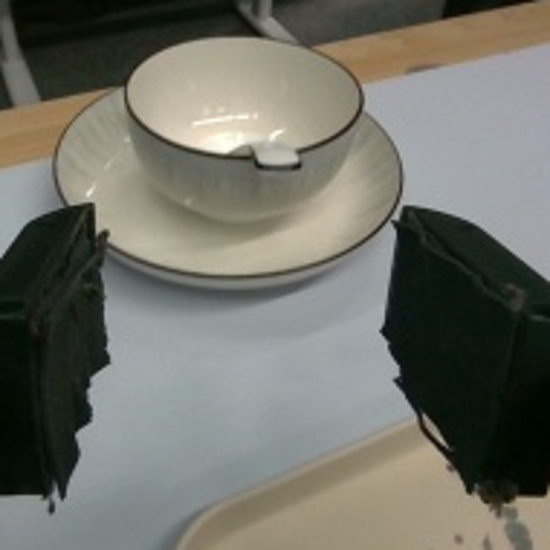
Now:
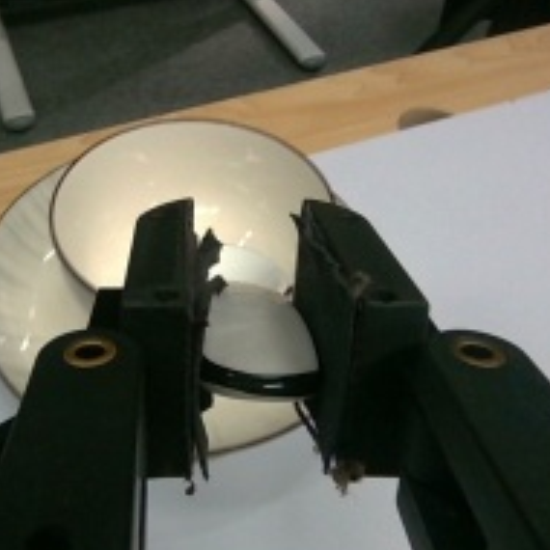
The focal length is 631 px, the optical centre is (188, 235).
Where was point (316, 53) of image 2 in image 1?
hidden
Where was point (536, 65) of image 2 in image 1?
[527, 31]
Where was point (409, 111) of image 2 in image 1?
[414, 66]
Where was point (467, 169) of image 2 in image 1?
[468, 101]
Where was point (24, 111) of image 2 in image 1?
hidden
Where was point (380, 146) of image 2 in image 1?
[391, 85]
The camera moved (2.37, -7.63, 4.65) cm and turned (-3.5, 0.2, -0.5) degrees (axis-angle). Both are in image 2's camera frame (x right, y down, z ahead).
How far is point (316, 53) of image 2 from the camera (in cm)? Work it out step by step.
Match in image 1: hidden, so can't triangulate
Depth by eye ≈ 157.0 cm
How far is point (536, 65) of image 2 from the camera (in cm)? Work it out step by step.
Match in image 1: (527, 31)
Lens distortion: small
Corrected for the turn = (527, 31) rotated by (3.5, -0.2, 0.5) degrees = (534, -9)
Parallax in y = -9 - 65 = -74 px
Pixels from centre = -9 - 235 = -244 px
Depth = (focal length · move down - pixels from centre · move ahead) / parallax = (631 · (-7.63) - (-244) · 4.65) / (-74) = (-4814.53 - (-1134.6)) / (-74) = -3679.93 / (-74) = 49.7 cm
